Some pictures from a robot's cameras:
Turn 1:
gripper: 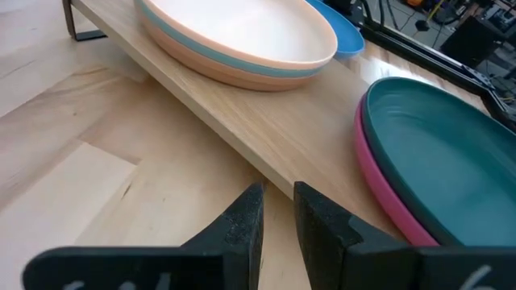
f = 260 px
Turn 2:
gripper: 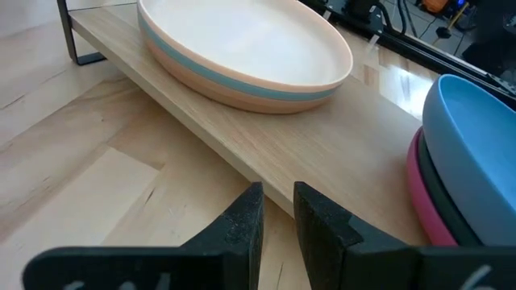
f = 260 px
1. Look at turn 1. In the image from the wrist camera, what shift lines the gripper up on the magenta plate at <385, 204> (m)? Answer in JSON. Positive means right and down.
{"right_m": 0.067, "down_m": 0.032}
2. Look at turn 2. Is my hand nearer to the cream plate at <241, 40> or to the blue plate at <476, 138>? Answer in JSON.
{"estimate": "cream plate"}
